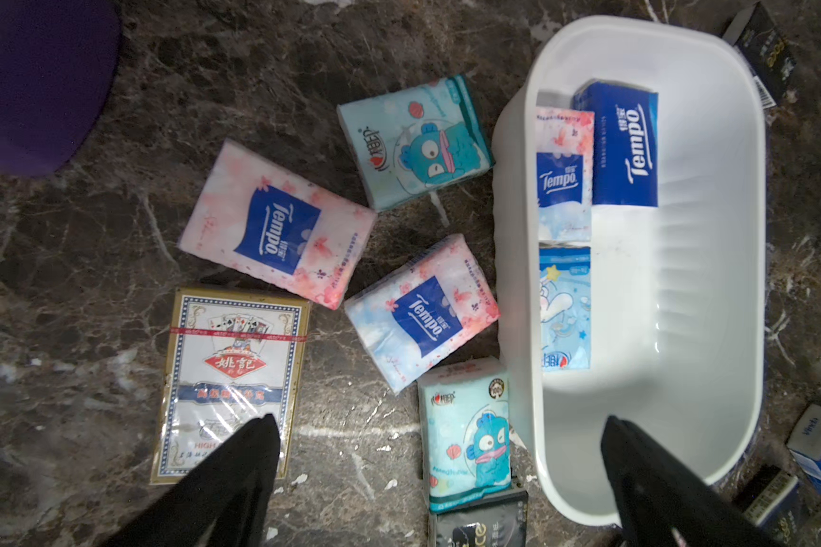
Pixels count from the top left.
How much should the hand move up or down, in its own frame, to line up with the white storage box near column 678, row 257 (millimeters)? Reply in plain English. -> The TCP, moving up or down in the gripper frame to center on the white storage box near column 678, row 257, needs to go 22 mm down.
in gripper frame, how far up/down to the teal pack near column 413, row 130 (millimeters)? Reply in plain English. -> In the gripper's frame, the vertical correction needed to align with the teal pack near column 413, row 130 is 67 mm up.
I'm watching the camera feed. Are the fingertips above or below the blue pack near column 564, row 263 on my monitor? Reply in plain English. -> The fingertips appear below the blue pack near column 564, row 263 in the image.
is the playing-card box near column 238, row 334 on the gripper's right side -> no
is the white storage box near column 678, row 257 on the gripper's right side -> yes
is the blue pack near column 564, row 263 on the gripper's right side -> yes
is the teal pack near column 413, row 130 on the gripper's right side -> no
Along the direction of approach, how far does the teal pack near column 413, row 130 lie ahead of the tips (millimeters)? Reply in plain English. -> In the gripper's forward direction, the gap from the tips to the teal pack near column 413, row 130 measures 114 mm.
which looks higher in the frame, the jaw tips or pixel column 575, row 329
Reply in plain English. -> Pixel column 575, row 329 is higher in the frame.
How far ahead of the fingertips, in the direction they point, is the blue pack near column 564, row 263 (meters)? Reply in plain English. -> The axial distance from the jaws to the blue pack near column 564, row 263 is 0.107 m.
